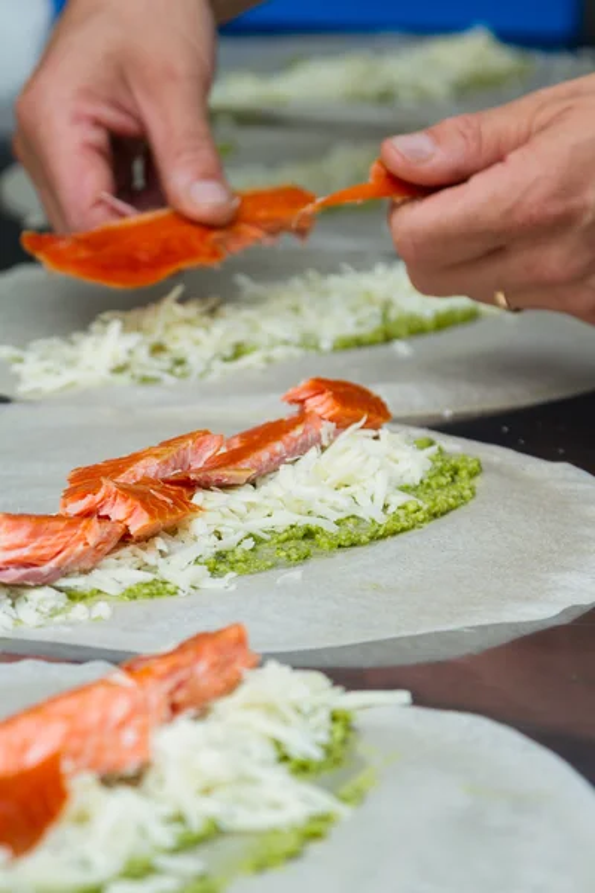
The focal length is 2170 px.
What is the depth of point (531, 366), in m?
0.835
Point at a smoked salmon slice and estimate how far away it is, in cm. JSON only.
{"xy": [194, 240], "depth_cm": 84.4}
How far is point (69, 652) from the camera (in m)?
0.600
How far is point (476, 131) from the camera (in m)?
0.732
